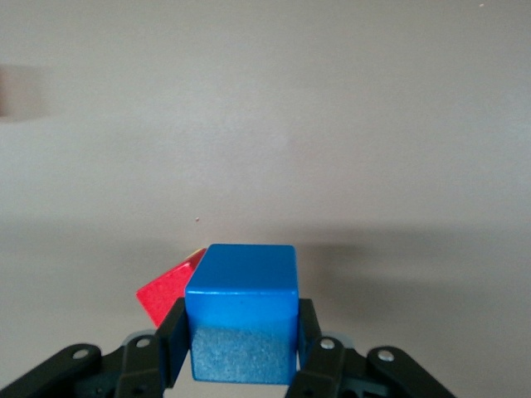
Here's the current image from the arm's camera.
Moving the blue block @ 242,289 only sideways to close the gap with the red block @ 159,294, does it go left or right? Left.
After swapping the positions of the red block @ 159,294 and the blue block @ 242,289 in an editor, which side of the blue block @ 242,289 is the red block @ 159,294 on, right or left? Right.
